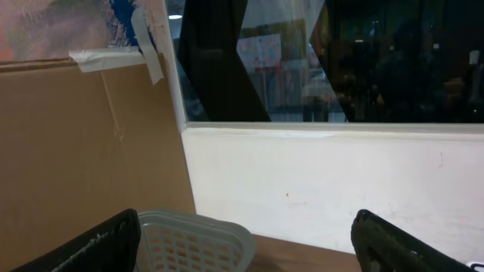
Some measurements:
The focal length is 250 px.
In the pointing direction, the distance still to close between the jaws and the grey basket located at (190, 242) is 273 millimeters.
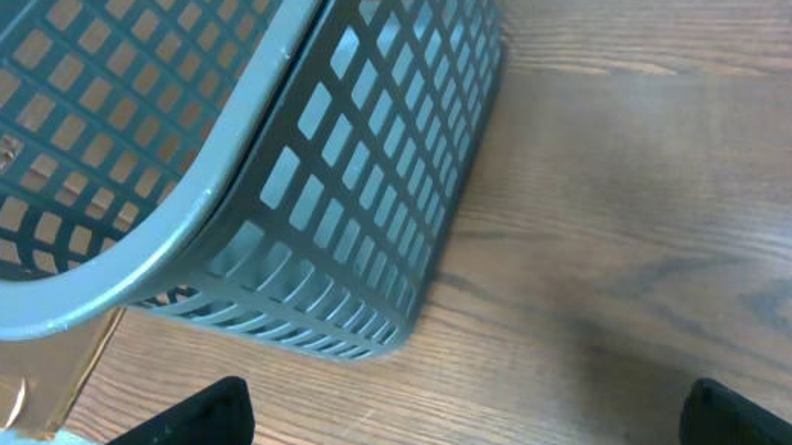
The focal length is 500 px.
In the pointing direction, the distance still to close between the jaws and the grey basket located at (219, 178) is 80 millimeters.
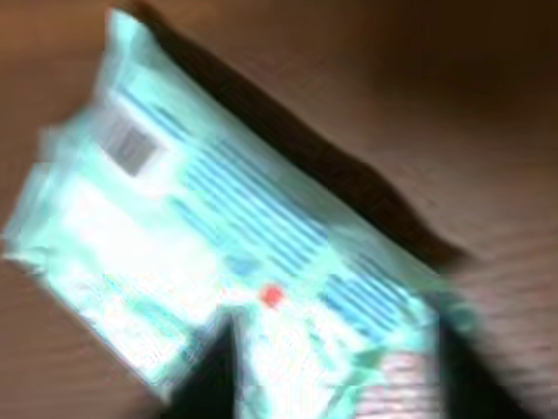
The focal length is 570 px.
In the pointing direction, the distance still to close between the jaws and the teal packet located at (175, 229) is 60 millimeters.
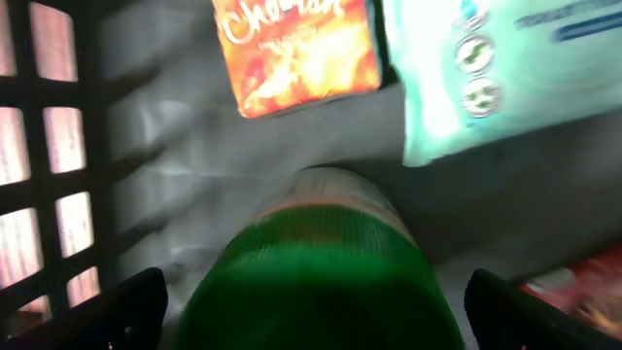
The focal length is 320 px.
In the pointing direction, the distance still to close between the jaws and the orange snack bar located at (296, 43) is 44 millimeters.
